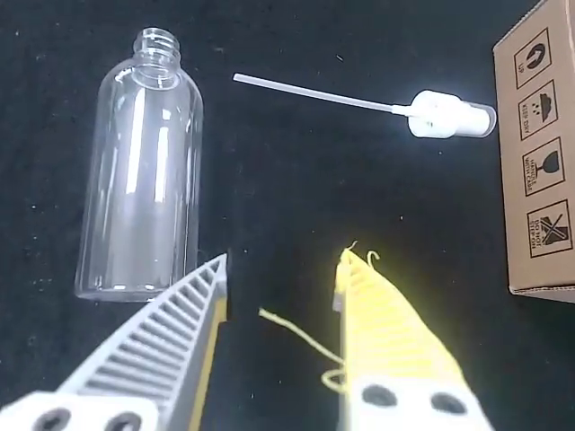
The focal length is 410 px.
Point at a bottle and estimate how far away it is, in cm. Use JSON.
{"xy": [138, 246], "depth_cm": 16.2}
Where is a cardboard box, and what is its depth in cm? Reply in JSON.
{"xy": [534, 54], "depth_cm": 22.4}
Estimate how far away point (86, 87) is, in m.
0.194
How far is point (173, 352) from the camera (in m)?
0.091
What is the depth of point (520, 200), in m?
0.213
